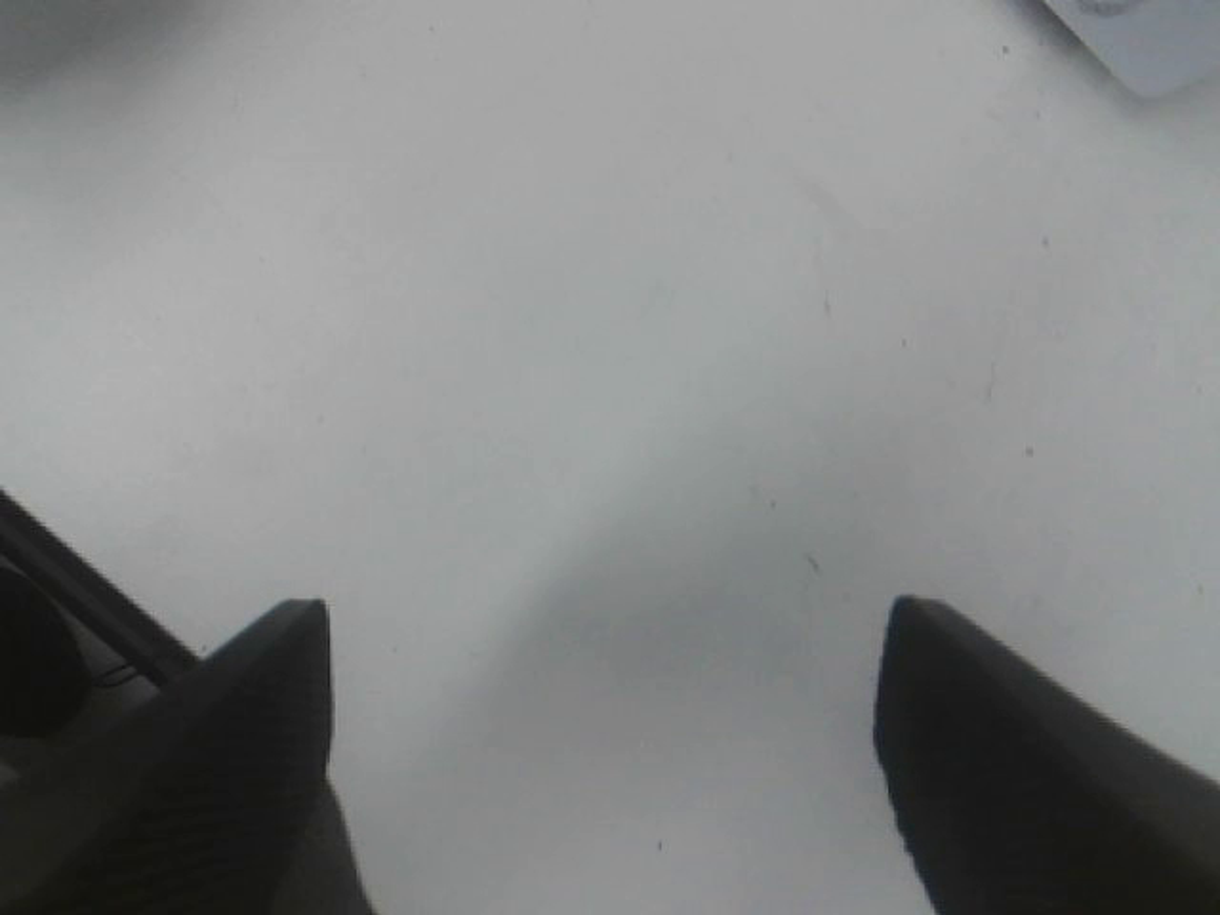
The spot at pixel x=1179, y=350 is 0.0 inches above the table.
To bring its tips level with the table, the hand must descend 6.5 inches.
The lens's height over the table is 11.3 inches.
